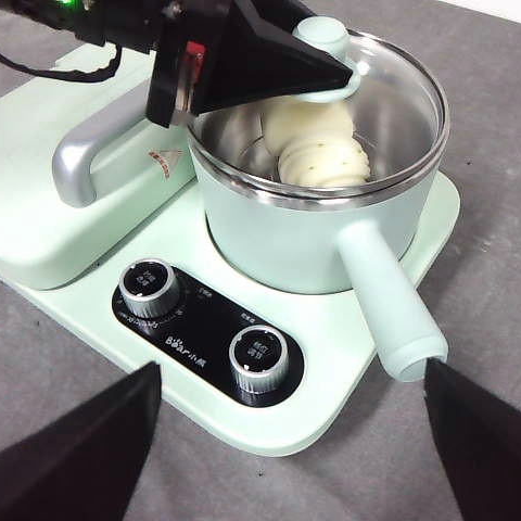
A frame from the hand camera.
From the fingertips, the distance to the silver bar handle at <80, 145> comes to 238 mm.
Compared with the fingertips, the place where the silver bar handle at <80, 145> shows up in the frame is higher.
